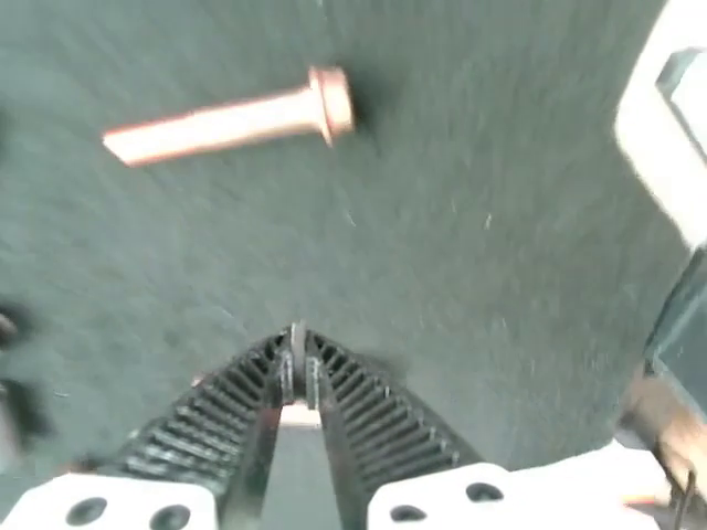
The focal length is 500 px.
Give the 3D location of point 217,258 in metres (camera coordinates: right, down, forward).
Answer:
(-0.045, 0.001, 0.177)

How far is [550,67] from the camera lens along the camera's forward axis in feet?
0.494

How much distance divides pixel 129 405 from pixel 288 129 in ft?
0.455

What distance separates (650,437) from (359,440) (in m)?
0.216

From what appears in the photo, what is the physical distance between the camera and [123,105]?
14.8 cm

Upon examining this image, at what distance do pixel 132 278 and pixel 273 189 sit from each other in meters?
0.061

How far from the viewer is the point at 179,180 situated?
161 millimetres

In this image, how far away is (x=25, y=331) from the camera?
0.189m

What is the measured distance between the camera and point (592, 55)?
15.0 centimetres

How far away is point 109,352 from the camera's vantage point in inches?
7.72

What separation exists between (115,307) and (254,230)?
0.201 ft

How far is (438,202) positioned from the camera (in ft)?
0.564

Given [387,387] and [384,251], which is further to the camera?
[384,251]

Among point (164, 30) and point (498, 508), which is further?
point (164, 30)

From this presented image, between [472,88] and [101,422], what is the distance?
20.0cm

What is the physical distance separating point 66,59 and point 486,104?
12.2 centimetres

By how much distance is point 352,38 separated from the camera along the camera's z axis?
144 millimetres

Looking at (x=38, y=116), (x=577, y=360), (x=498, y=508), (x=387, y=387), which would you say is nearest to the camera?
(x=498, y=508)

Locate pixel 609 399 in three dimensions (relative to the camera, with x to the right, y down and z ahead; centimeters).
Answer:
(11.9, 6.5, 22.6)

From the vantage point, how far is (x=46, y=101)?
0.146 m

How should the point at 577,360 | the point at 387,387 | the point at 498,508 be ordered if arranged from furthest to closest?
the point at 577,360, the point at 387,387, the point at 498,508

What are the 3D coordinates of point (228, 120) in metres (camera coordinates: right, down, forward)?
(-0.034, -0.040, 0.150)

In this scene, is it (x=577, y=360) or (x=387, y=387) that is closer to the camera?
(x=387, y=387)
